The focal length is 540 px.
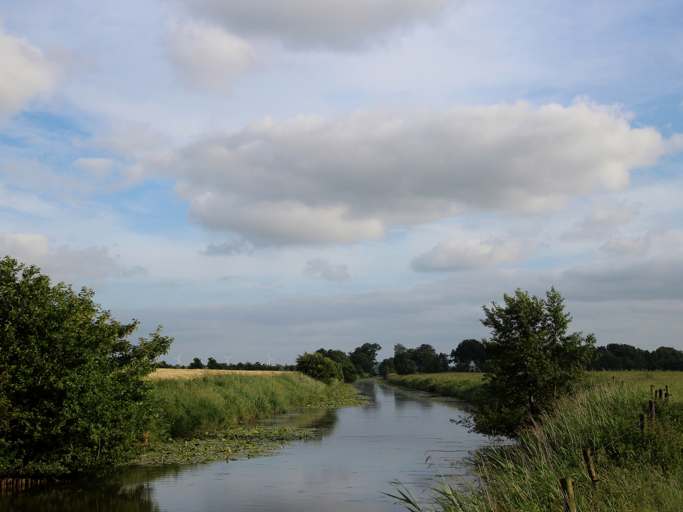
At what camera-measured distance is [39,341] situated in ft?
50.3

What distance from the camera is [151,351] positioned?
61.0 ft

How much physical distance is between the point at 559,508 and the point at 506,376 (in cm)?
1160

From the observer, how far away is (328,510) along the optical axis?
13229 mm

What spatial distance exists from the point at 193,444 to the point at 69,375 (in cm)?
923

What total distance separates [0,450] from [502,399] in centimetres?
1550

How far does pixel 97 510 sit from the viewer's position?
44.9 feet

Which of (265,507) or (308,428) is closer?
(265,507)

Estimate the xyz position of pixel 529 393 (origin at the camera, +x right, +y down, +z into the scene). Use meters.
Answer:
(6.34, 4.65, 18.42)

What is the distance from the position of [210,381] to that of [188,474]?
15.6m

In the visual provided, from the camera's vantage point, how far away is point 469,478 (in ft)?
51.5

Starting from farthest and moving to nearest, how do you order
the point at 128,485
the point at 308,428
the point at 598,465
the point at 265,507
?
the point at 308,428 → the point at 128,485 → the point at 265,507 → the point at 598,465

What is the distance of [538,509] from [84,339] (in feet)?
44.5

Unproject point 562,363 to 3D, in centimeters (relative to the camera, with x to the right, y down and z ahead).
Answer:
(754, 369, 1865)

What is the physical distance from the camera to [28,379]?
587 inches

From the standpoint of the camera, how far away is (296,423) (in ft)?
107

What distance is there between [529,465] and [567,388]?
8101 mm

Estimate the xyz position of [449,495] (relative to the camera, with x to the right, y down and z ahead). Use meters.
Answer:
(1.61, 3.59, 8.14)

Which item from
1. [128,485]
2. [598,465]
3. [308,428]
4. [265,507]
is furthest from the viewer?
[308,428]

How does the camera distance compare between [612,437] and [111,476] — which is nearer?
[612,437]

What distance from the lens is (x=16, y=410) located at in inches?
572

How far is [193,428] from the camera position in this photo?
24876 millimetres
